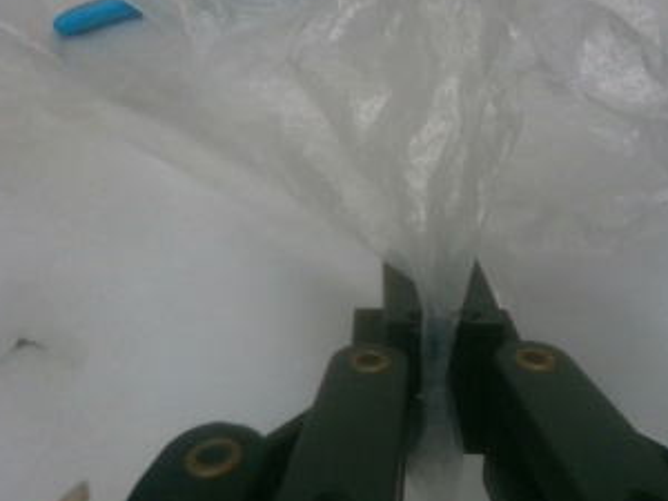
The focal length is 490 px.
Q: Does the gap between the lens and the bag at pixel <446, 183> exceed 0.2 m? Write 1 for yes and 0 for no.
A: 0
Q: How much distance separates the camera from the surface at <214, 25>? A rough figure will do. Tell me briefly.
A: 0.21 m, roughly.
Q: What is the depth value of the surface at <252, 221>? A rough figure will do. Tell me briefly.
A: Depth: 0.17 m.
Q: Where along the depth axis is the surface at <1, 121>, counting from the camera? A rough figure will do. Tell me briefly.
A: Approximately 0.20 m.
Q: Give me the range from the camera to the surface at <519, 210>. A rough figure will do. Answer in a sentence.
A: That's 0.15 m.
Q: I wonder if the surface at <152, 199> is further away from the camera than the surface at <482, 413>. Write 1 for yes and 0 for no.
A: 1
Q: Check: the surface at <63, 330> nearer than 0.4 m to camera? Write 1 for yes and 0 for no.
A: 1
